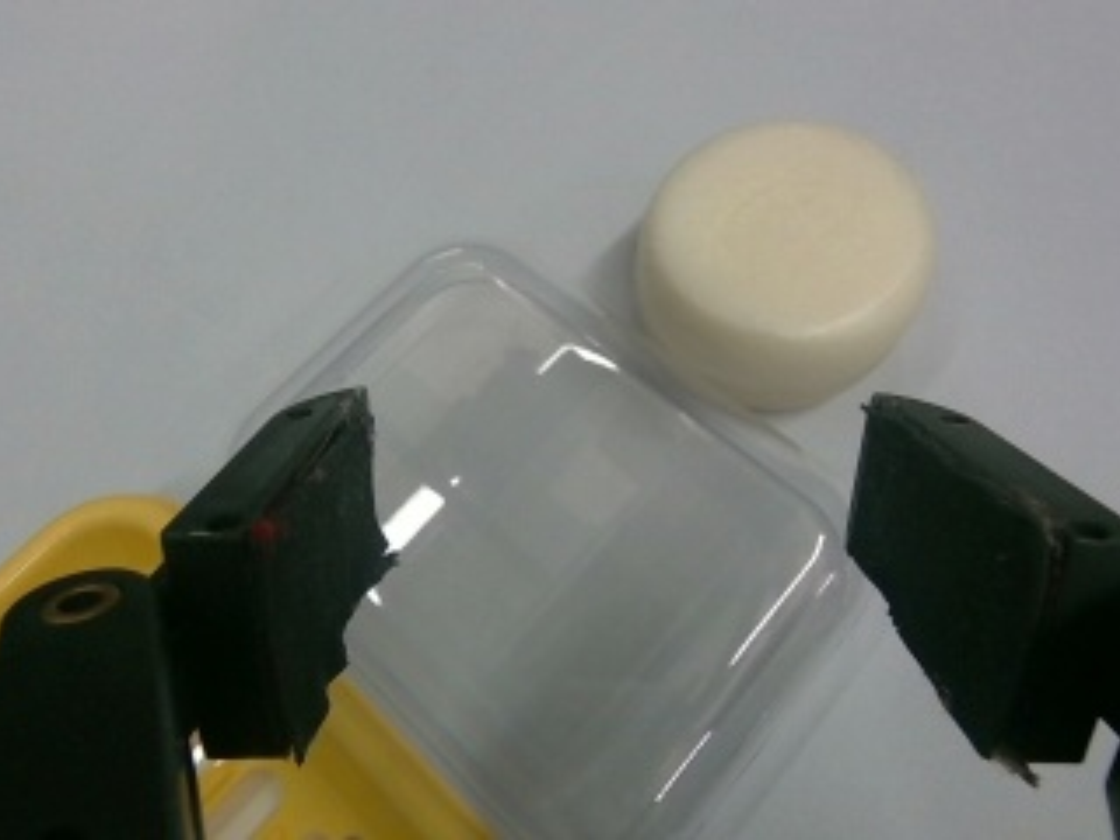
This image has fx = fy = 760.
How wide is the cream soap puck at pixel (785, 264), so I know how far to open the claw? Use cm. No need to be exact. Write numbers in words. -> six centimetres
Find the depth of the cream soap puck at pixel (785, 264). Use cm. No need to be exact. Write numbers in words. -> sixteen centimetres
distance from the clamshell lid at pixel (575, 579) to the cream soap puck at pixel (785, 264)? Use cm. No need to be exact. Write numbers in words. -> eight centimetres
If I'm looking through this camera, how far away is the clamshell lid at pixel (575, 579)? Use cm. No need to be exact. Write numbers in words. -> eighteen centimetres
